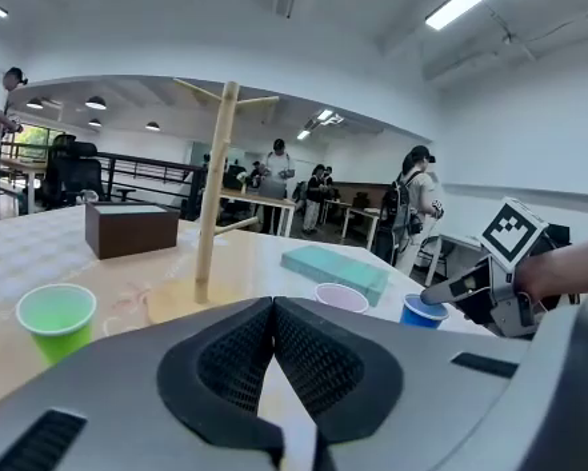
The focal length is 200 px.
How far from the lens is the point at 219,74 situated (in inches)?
85.08

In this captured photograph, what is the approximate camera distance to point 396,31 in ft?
6.74

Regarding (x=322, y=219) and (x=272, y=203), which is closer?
(x=272, y=203)

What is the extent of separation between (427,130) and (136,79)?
506.1 cm

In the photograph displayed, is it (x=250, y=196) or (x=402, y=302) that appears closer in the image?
(x=402, y=302)

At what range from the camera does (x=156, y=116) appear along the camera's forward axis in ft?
11.56

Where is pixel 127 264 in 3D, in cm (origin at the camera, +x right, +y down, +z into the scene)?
(-33.1, 7.2, 33.2)

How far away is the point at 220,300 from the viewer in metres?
0.31

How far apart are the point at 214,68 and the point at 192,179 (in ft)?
5.46

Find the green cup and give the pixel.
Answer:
[59, 318]

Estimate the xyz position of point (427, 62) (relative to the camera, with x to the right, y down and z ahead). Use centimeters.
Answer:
(253.3, -295.2, 251.0)

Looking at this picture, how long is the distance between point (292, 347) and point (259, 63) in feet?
10.89

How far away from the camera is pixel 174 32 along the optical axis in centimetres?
173.5

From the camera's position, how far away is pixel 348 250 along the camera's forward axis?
0.83 m

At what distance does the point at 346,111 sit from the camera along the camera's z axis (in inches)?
108.31

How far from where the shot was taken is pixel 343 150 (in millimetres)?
5282

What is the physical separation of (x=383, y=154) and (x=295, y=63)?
3.08m

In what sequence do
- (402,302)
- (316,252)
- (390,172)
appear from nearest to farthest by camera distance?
(402,302) < (316,252) < (390,172)
